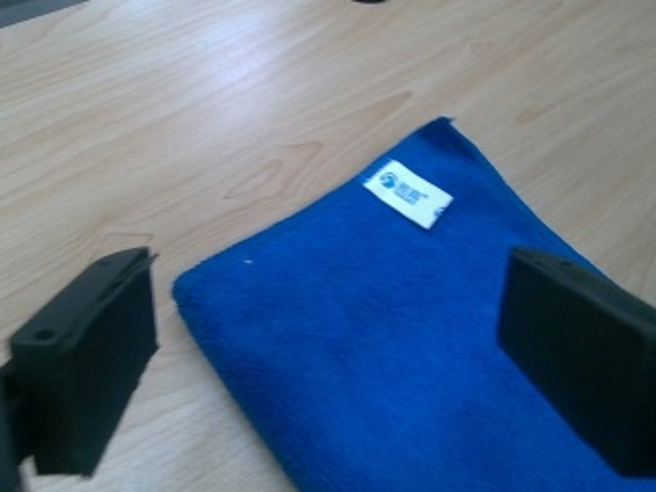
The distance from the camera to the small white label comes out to 0.214 m.
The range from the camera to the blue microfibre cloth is 0.182 m.
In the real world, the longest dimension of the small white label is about 0.035 m.
